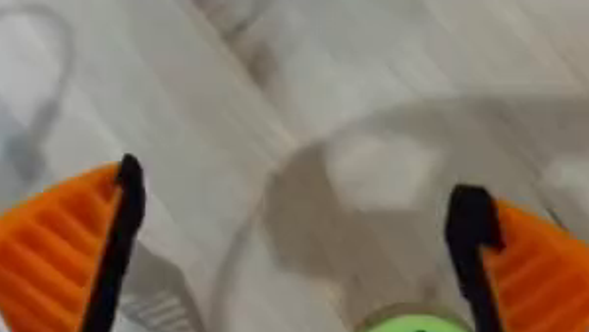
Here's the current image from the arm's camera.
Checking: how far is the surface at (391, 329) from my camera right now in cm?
41
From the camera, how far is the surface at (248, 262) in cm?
44
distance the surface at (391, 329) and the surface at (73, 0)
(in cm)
28
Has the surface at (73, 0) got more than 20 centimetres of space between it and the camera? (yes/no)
yes
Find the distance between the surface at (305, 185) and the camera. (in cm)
44
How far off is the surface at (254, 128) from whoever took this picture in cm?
44
